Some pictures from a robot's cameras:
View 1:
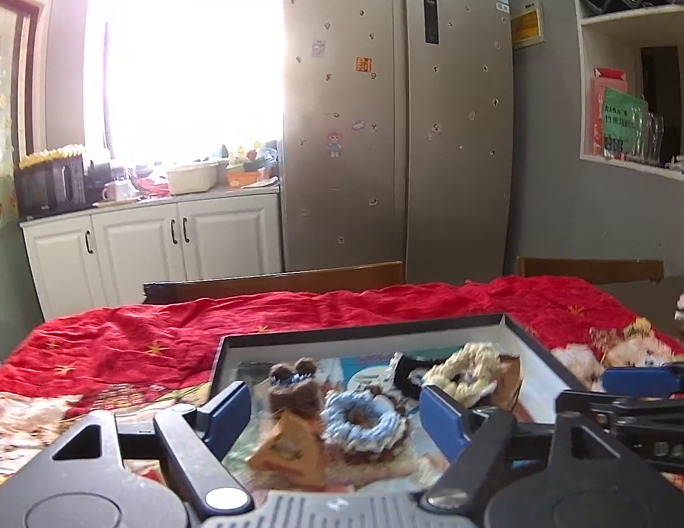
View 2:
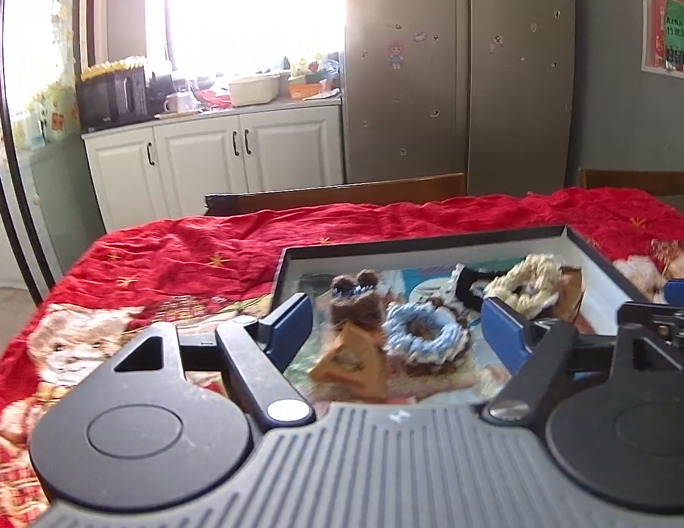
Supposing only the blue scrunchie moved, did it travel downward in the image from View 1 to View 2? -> no
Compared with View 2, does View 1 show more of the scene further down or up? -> up
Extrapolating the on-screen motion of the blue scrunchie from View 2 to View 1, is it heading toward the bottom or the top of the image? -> the bottom
